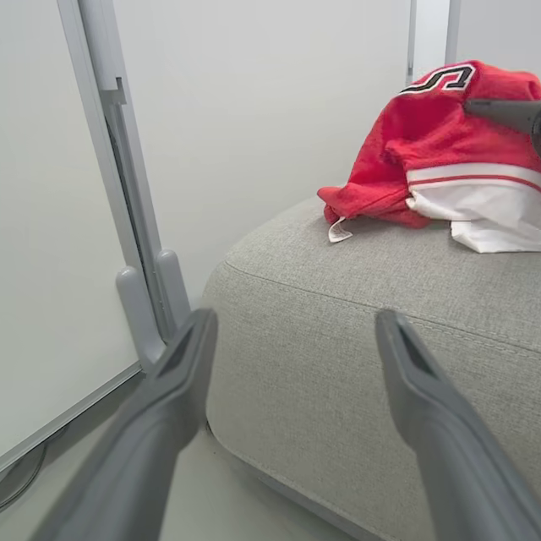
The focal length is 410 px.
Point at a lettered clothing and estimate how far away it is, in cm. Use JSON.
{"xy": [444, 144], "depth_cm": 35.2}
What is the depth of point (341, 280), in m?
0.34
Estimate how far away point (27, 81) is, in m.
0.47
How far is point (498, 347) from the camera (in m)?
0.27
